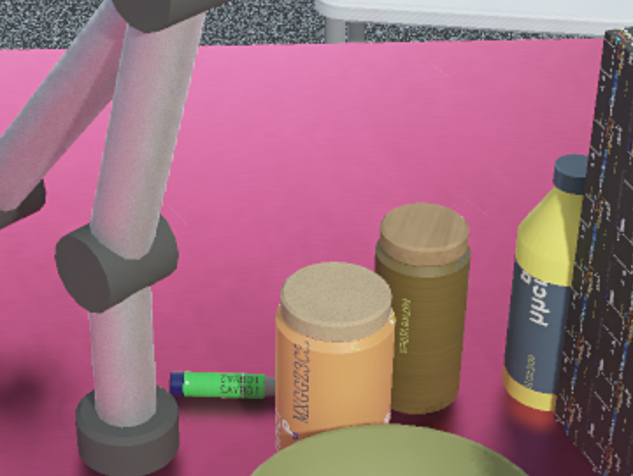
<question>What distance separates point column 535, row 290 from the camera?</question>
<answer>Looks like 108.2 centimetres.</answer>
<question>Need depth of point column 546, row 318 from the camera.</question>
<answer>Its depth is about 108.8 centimetres.</answer>
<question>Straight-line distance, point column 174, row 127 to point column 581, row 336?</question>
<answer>Looks like 32.0 centimetres.</answer>
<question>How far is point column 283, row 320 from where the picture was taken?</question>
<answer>I'd estimate 101.3 centimetres.</answer>
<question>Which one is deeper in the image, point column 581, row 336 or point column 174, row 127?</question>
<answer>Point column 581, row 336, I'd say.</answer>
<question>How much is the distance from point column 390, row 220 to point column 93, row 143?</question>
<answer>I get 44.2 centimetres.</answer>
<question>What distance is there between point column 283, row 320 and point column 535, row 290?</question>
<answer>That's roughly 18.2 centimetres.</answer>
